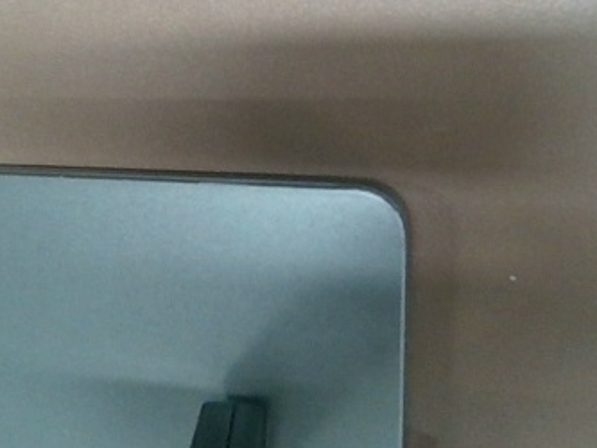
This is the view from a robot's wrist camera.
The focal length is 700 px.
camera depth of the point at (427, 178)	14.7 centimetres
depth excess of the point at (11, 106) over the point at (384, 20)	2.8 centimetres
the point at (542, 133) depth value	13.8 centimetres
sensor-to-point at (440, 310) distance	15.5 centimetres
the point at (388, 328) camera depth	14.9 centimetres
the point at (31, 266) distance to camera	16.9 centimetres
